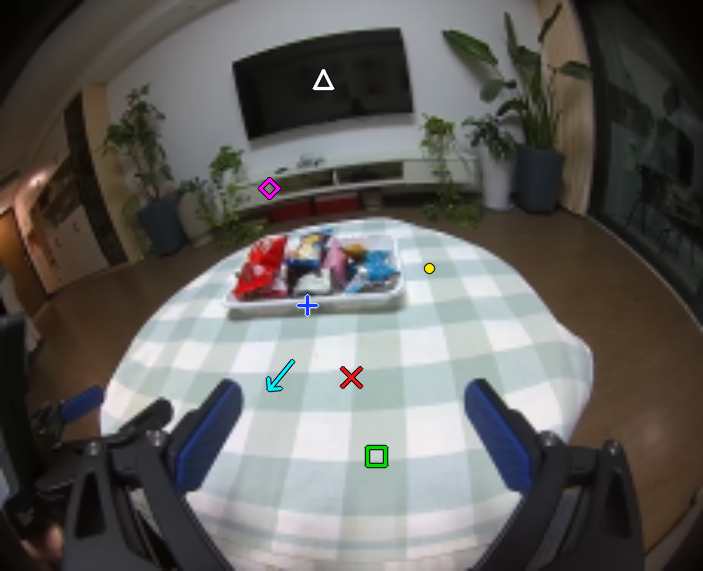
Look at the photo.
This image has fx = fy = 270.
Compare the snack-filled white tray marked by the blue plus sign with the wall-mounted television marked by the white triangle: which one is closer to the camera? snack-filled white tray
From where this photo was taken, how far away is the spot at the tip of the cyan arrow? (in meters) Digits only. 0.288
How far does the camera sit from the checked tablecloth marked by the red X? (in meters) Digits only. 0.290
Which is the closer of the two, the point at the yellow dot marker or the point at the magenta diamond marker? point at the yellow dot marker
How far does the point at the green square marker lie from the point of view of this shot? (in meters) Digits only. 0.210
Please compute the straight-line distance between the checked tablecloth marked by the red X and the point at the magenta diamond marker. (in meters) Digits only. 1.981
